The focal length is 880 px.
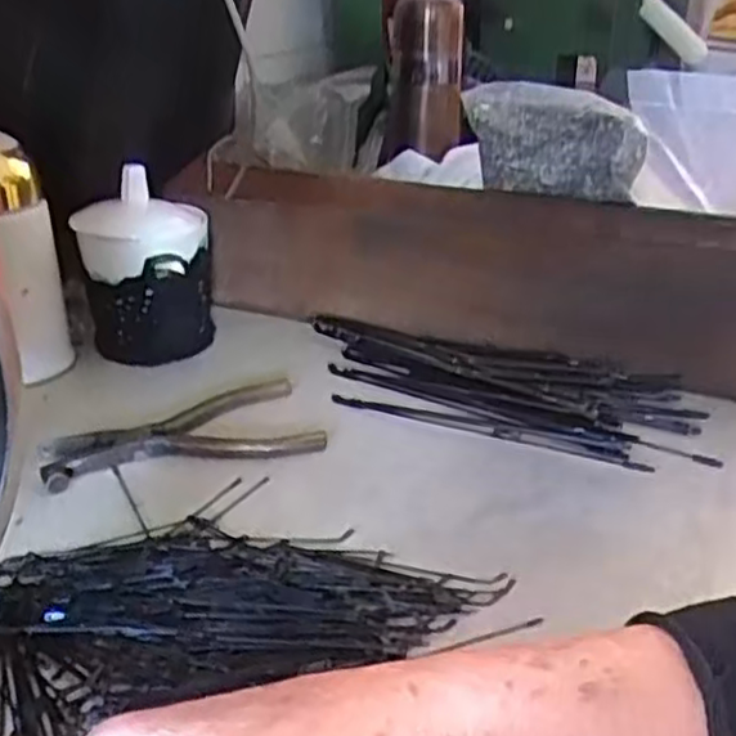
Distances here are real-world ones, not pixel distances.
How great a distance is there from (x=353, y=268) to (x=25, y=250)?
0.228 metres

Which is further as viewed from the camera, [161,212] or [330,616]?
[161,212]

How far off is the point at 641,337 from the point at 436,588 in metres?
0.281

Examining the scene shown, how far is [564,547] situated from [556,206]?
257mm

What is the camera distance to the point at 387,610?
0.383 meters

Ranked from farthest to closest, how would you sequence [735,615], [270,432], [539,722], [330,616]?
[270,432] → [330,616] → [735,615] → [539,722]

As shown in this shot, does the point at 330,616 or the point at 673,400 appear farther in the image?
the point at 673,400

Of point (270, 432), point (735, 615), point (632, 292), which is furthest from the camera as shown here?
point (632, 292)

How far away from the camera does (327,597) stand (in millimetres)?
386

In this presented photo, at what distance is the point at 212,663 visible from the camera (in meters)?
0.355

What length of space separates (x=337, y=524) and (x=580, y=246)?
262mm

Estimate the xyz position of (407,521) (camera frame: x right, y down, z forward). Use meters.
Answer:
(0.020, 0.080, 0.456)

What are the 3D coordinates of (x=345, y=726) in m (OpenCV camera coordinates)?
(-0.006, 0.091, 0.224)

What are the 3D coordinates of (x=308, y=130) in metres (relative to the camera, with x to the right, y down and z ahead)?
(-0.061, -0.240, 0.891)

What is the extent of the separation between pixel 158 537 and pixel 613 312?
33.6 centimetres

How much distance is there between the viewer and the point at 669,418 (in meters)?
0.543

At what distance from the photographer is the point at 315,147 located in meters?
0.879

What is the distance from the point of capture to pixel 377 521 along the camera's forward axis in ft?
1.487

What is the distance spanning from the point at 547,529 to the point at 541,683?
0.198m

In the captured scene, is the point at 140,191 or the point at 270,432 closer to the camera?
the point at 270,432

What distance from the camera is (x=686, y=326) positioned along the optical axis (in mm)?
586

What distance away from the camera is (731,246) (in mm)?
548

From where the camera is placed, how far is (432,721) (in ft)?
0.770
